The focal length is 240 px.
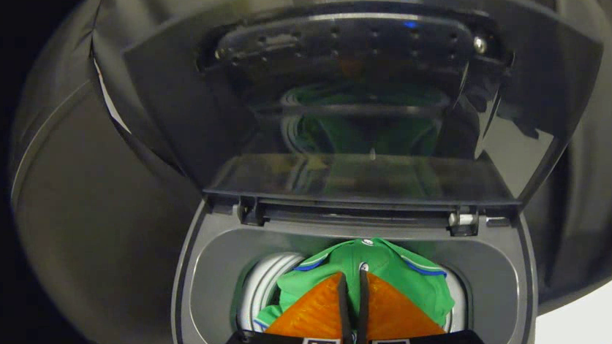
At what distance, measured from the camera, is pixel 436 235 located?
197 mm

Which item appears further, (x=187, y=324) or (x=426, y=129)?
(x=187, y=324)

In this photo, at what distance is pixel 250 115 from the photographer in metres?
0.177

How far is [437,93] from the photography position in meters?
0.125

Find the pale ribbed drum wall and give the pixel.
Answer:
(262,284)

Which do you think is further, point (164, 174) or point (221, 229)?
point (164, 174)

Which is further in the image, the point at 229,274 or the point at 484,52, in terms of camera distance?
the point at 229,274

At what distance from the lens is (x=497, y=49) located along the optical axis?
8.7cm

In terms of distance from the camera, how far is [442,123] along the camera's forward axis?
0.460 feet

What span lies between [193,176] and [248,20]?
19.9 centimetres

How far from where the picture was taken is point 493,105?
116 millimetres

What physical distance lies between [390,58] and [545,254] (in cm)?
88.6

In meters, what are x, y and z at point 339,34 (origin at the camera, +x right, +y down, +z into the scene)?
(0.014, -0.090, 0.115)

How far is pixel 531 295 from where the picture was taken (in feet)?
0.364

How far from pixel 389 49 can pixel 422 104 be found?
0.047 meters

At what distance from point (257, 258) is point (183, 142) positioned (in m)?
0.194

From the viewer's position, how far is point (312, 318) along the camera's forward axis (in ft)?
0.288

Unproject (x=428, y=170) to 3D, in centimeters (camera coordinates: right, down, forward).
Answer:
(9.8, -0.2, 17.6)
